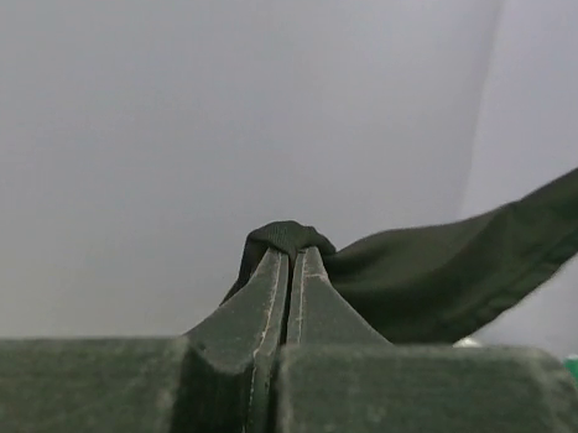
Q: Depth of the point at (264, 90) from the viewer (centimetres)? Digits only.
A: 58.7
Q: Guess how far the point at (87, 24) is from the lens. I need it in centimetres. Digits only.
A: 44.0
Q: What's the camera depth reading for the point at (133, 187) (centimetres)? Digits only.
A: 53.9
